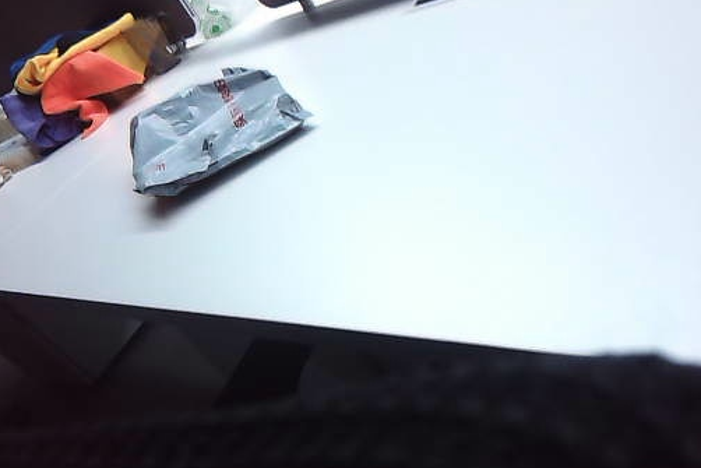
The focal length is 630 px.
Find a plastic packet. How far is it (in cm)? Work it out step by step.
Location: (219, 122)
Edges: (132, 167), (282, 89)
Size in pixels = sqrt((282 - 132)^2 + (167 - 89)^2) = 169 px
Physical size ≈ 21.9 cm
Distance from the camera = focal length * physical size / size in pixels = 630 * 21.9 / 169 = 81.6 cm
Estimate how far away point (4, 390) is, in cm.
264.9
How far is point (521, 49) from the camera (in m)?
0.679
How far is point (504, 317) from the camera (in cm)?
39.4
